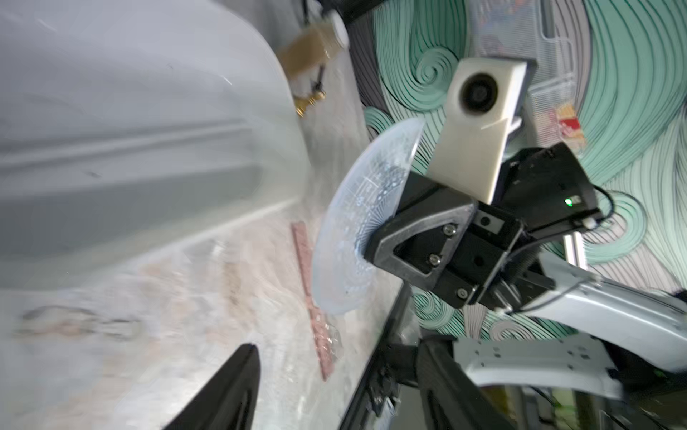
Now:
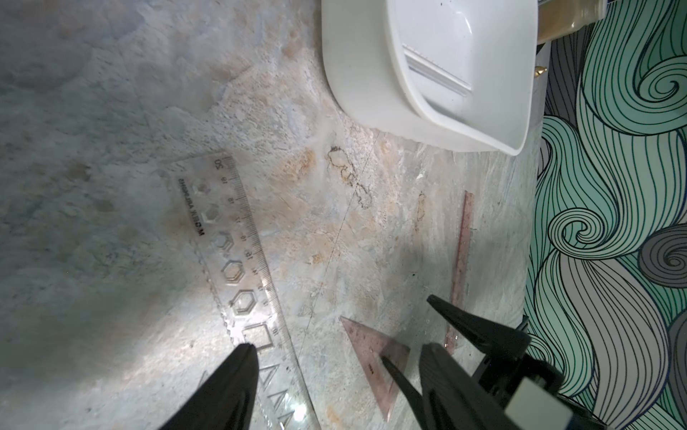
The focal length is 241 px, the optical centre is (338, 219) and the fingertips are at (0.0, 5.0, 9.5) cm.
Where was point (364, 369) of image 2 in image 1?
out of view
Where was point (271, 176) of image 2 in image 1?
out of view
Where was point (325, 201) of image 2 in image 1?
[42, 384]
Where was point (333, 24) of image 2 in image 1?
out of view
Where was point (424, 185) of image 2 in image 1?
[227, 255]
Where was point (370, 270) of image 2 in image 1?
[175, 391]
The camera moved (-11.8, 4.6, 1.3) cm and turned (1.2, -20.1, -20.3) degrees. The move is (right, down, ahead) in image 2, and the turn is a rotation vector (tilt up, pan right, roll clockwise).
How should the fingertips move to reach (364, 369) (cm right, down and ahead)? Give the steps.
Match in image 1: out of view, so can't triangulate
Estimated depth ≈ 21.3 cm
Right of the camera ≈ 2.3 cm
Down from the camera ≈ 12.4 cm
From the fingertips = (right, down, depth) - fingertips = (2.3, 12.4, 21.3) - (0.0, 5.0, 9.5) = (2.3, 7.4, 11.8) cm
Would the fingertips close on that exact spot? no
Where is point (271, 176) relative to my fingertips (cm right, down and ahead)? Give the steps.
Match in image 1: out of view, so can't triangulate
Estimated depth ≈ 14.1 cm
Right of the camera = (x - centre x) · depth / focal length = (271 - 338) · 14.1 / 241 = -3.9 cm
Down from the camera = (y - centre y) · depth / focal length = (176 - 219) · 14.1 / 241 = -2.5 cm
From the fingertips = (right, down, depth) - fingertips = (-3.9, -2.5, 14.1) - (0.0, 5.0, 9.5) = (-3.9, -7.5, 4.6) cm
Would the fingertips close on that exact spot? no
